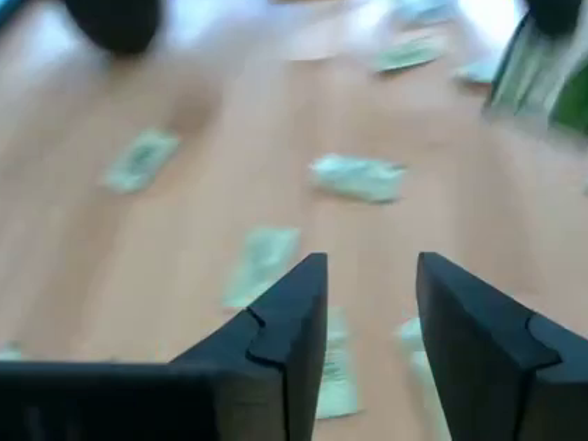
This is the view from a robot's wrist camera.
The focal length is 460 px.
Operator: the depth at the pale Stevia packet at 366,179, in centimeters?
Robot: approximately 33.6 cm
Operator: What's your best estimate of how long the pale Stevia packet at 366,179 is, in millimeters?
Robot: approximately 66 mm
